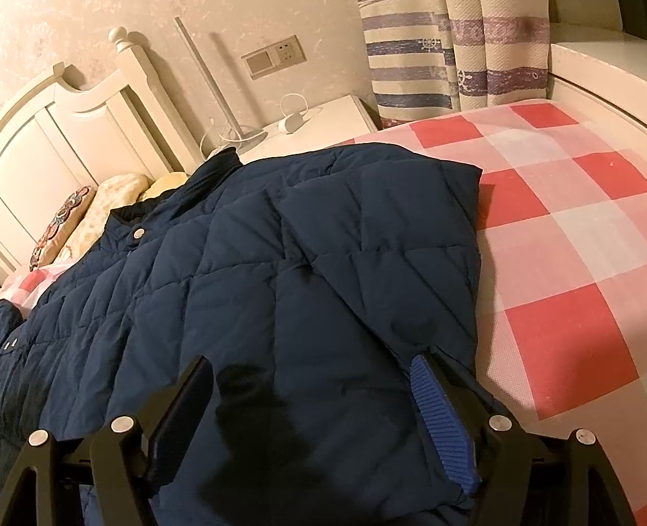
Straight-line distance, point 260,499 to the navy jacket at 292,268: 109 mm.
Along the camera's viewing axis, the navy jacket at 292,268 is 161 mm out.
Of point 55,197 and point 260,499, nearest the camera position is point 260,499.
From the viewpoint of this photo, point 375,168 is 189 mm away.
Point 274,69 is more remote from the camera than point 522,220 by 677 mm.
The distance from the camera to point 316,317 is 139 mm.
